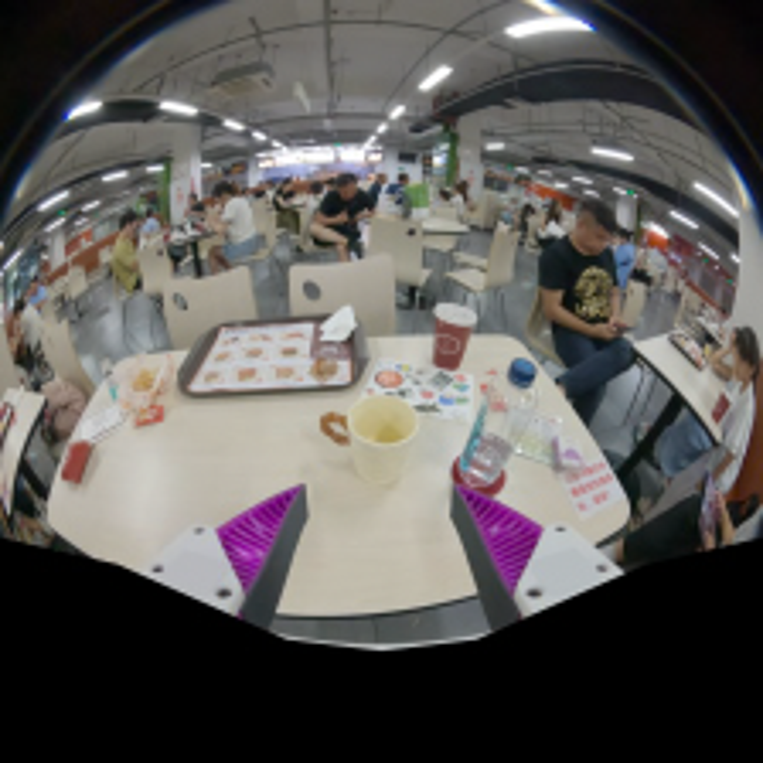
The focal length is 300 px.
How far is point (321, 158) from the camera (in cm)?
567.8
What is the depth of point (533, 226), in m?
4.07
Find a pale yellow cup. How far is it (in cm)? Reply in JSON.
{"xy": [383, 430], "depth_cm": 43.6}
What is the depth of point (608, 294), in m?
1.03
